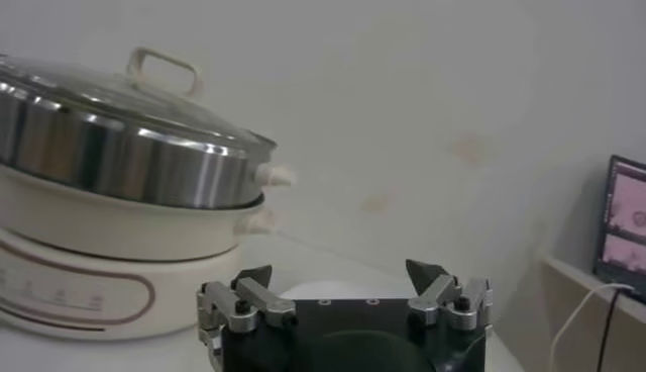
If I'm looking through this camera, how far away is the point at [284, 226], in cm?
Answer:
approximately 78.3 centimetres
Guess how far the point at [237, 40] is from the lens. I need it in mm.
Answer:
approximately 732 millimetres
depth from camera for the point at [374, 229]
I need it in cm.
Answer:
approximately 78.1 centimetres
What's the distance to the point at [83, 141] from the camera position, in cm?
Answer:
approximately 26.1 centimetres
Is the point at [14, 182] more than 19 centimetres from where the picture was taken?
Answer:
yep
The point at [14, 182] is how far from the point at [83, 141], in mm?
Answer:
approximately 69 millimetres
